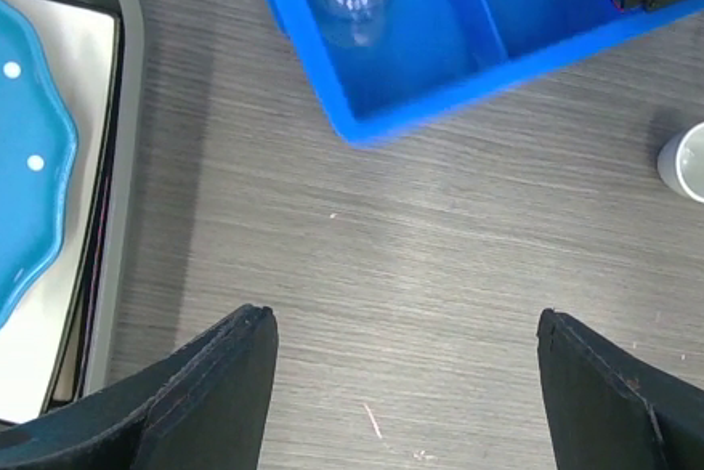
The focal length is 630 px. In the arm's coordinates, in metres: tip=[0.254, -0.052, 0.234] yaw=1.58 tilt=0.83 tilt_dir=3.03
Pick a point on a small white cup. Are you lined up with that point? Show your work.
Small white cup: at (703, 161)
Spot straight below the gripper: (361, 251)
Error right in the picture ≈ 0.205 m
Error up in the picture ≈ 0.053 m
Picture right, in the arm's axes = (cos(yaw), sin(yaw)) = (cos(1.58), sin(1.58)) = (-0.009, 1.000)
Picture up, in the arm's axes = (-sin(yaw), cos(yaw)) = (-1.000, -0.009)
Move = error right × picture right + error up × picture up = 0.205 × (-0.009, 1.000) + 0.053 × (-1.000, -0.009) = (-0.055, 0.205) m
New position = tip + move = (0.254, -0.052) + (-0.055, 0.205) = (0.199, 0.153) m
Length of the move = √((-0.055)² + 0.205²) = 0.212 m
Lined up (within 0.02 m)? 0.212 ≥ 0.02, so no
